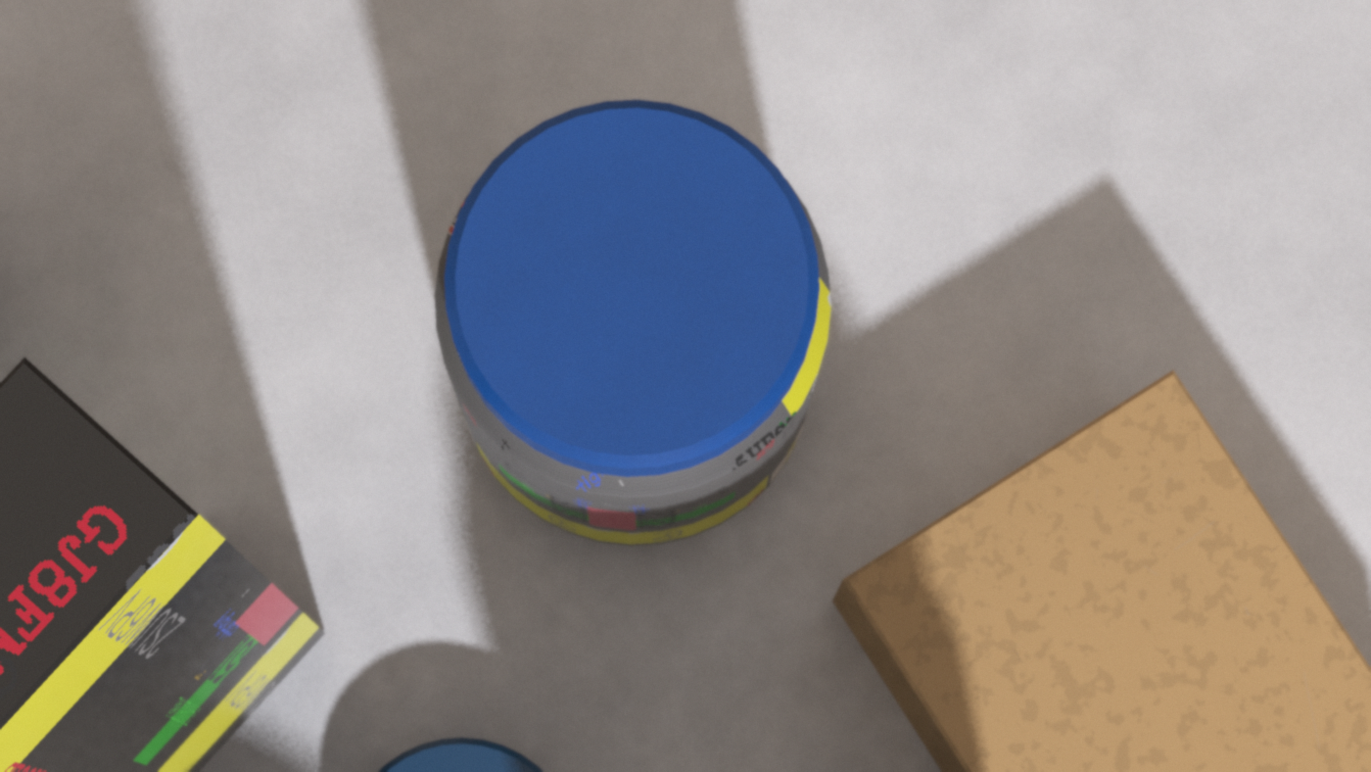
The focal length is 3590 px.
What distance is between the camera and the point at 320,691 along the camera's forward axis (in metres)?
0.715

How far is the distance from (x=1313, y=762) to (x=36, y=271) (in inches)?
10.70

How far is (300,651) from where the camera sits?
706 mm

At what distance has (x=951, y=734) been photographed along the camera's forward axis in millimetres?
671

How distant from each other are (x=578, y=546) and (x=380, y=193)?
0.271 feet

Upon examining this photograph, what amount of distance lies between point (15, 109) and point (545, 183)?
0.514ft

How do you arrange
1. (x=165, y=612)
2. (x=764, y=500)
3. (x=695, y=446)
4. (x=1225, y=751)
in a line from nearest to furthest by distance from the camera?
(x=165, y=612) → (x=695, y=446) → (x=1225, y=751) → (x=764, y=500)

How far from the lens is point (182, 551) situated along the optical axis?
530 mm

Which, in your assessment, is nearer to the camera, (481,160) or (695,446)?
(695,446)

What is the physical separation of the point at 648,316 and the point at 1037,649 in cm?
10.7

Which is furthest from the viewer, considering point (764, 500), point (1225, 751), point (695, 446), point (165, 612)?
point (764, 500)

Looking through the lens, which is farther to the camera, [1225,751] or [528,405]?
[1225,751]

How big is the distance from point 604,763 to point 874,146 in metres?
0.137

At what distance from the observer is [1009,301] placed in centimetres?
72.8

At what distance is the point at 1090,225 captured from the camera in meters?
0.731

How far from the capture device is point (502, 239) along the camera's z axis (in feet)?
2.049

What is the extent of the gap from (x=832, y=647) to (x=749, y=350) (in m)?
0.113

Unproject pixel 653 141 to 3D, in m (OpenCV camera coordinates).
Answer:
(-0.006, -0.043, 0.627)

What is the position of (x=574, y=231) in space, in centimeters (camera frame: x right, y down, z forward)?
(-1.9, -2.7, 62.5)

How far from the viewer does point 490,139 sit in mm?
733

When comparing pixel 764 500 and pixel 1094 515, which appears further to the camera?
pixel 764 500

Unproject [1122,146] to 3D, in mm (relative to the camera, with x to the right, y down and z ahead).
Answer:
(89, -49, 734)

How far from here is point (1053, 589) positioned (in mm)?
675
